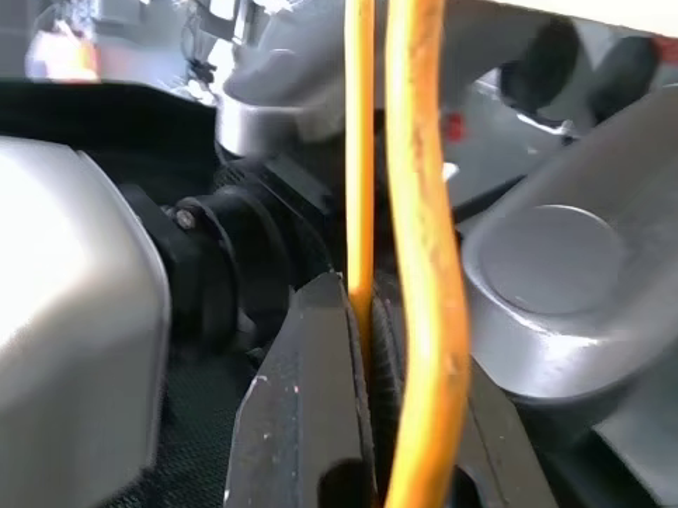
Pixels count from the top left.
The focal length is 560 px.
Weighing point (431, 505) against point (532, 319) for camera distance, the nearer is point (431, 505).
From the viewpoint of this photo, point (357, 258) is 0.08 metres away.
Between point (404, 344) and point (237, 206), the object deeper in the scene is point (237, 206).
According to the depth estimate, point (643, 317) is 0.22 metres from the camera.
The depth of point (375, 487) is 0.06 metres.
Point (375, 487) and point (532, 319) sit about 0.18 metres from each other.
